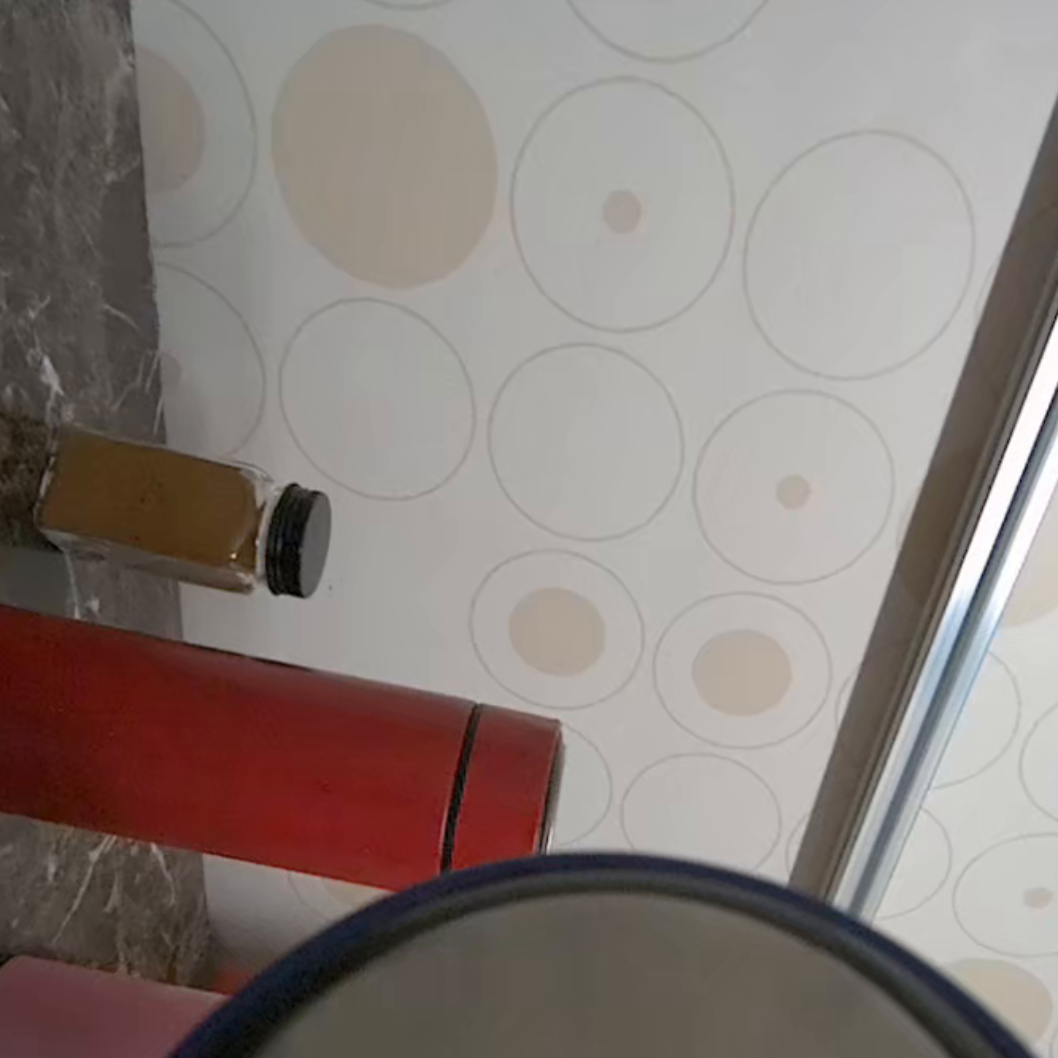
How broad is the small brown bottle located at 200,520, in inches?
My estimate is 1.8 inches.

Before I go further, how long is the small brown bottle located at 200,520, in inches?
4.4 inches, roughly.

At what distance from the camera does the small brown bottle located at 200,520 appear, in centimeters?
The camera is 42.1 centimeters from the small brown bottle located at 200,520.

